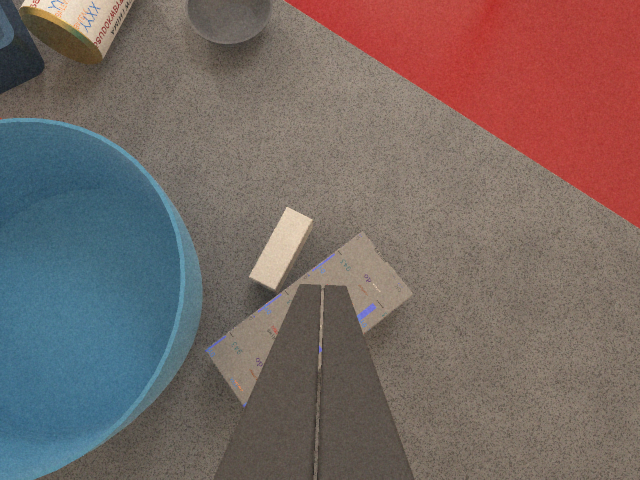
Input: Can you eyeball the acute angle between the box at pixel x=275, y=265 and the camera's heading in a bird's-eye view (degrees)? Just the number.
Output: 25
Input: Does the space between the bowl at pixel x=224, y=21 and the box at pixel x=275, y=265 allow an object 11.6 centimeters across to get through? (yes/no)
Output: yes
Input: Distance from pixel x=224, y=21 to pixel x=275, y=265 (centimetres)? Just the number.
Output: 26.8
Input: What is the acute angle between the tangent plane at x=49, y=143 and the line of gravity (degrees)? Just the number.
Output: 5
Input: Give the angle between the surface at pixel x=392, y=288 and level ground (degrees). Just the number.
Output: 0
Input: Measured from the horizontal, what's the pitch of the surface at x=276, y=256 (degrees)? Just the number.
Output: 0
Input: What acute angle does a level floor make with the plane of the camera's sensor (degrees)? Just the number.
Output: 12
